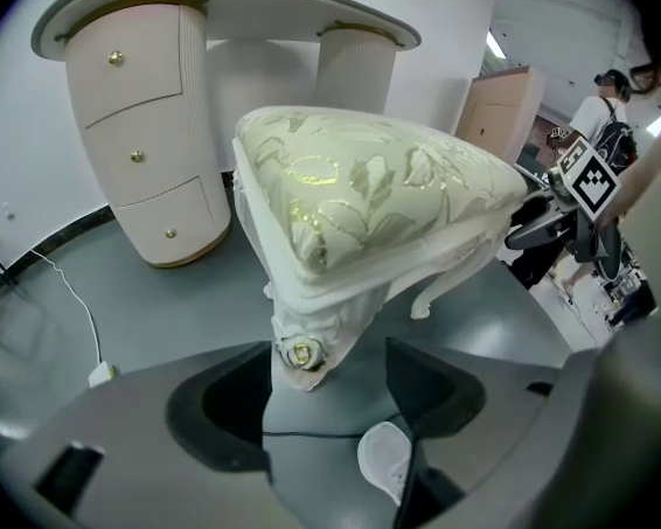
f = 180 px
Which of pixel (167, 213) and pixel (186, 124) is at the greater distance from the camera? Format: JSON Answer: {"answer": "pixel (167, 213)"}
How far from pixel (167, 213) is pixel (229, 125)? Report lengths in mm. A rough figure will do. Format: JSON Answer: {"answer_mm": 621}
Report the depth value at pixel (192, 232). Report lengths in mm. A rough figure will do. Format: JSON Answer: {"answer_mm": 463}
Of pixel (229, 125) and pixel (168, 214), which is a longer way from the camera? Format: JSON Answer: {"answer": "pixel (229, 125)"}
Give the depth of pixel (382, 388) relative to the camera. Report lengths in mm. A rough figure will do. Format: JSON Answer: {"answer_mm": 365}
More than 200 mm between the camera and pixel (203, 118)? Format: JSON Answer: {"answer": true}
